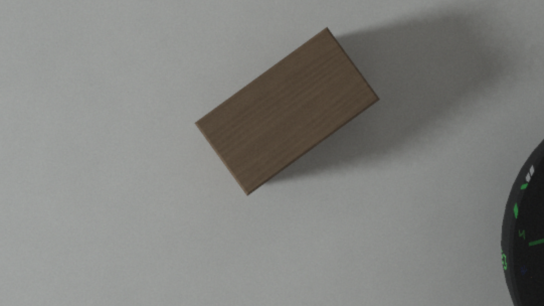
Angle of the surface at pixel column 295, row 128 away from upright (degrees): 90
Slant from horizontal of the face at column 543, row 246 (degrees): 0
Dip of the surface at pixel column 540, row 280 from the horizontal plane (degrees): 45
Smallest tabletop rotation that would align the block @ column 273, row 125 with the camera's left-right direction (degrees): 36
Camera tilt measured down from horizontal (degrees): 87
